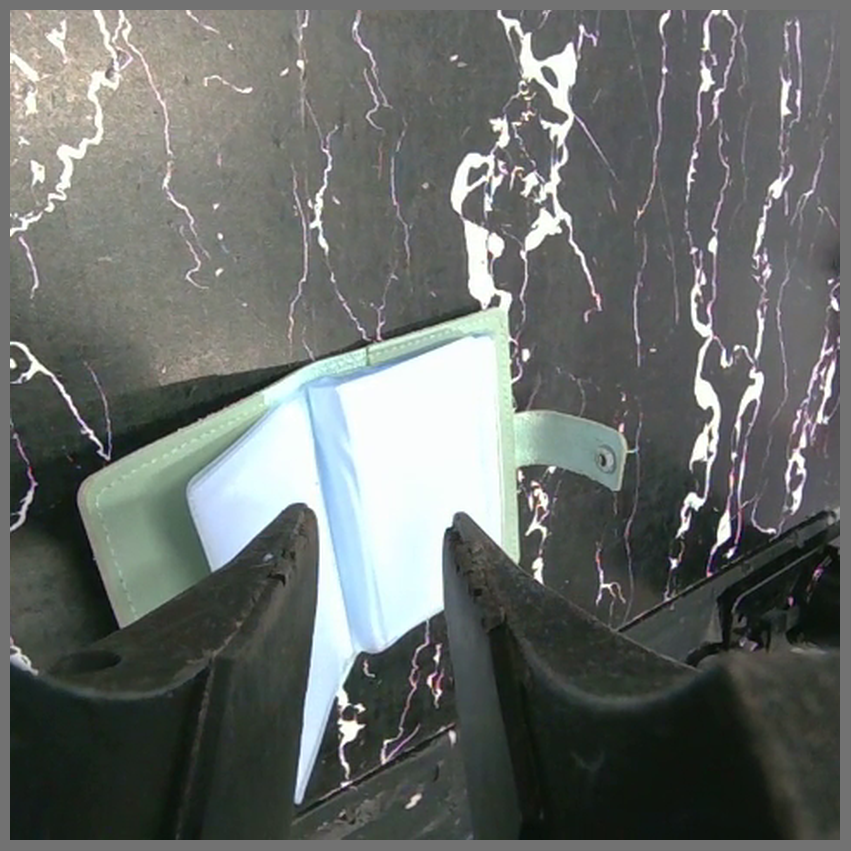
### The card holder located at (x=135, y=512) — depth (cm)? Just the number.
19.4

